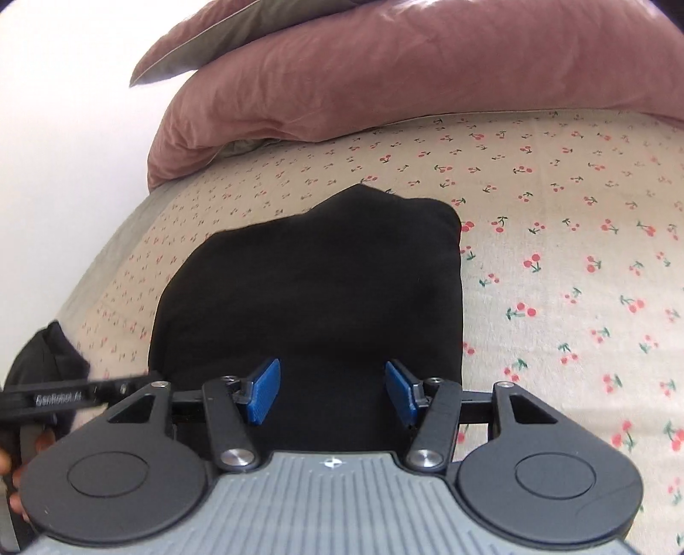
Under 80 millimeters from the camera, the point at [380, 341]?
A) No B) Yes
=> A
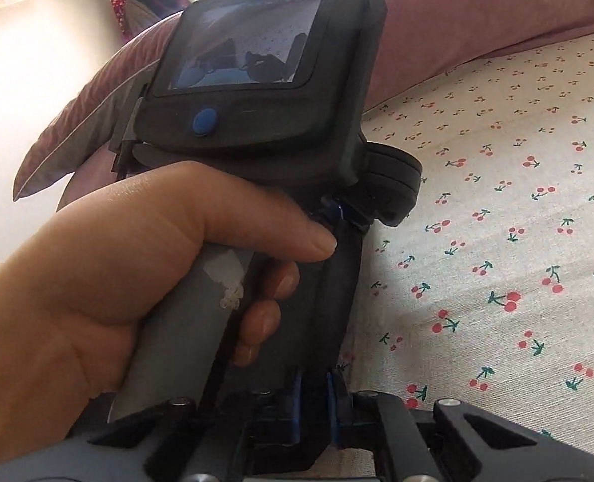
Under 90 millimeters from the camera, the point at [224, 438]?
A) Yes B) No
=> A
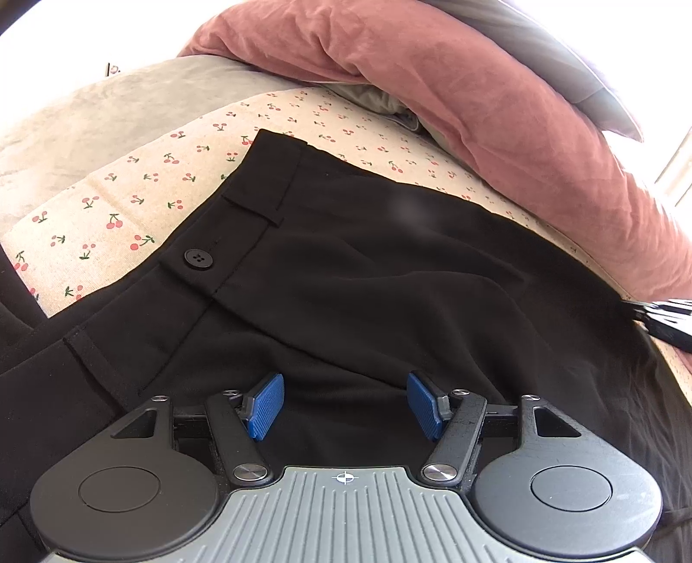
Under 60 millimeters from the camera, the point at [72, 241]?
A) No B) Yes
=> A
